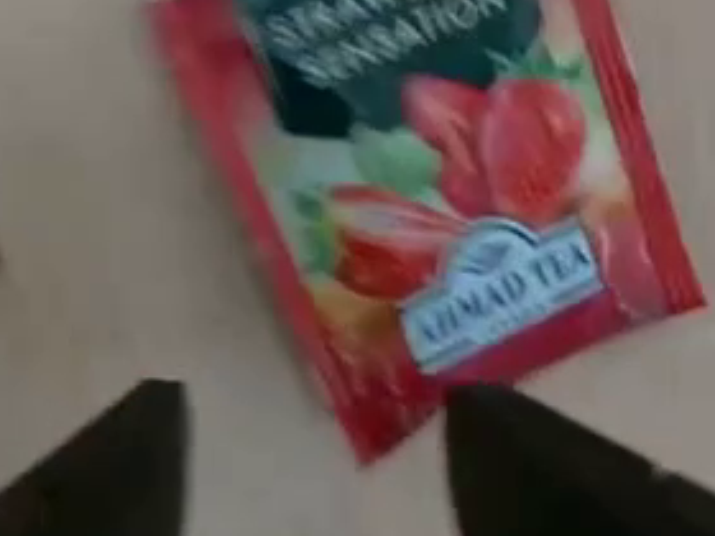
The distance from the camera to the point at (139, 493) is 70 millimetres.
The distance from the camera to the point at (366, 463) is 138 millimetres.
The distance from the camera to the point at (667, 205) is 145 millimetres.
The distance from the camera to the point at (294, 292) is 124 millimetres.
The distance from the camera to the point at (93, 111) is 112 millimetres.
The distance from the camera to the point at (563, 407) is 150 millimetres.
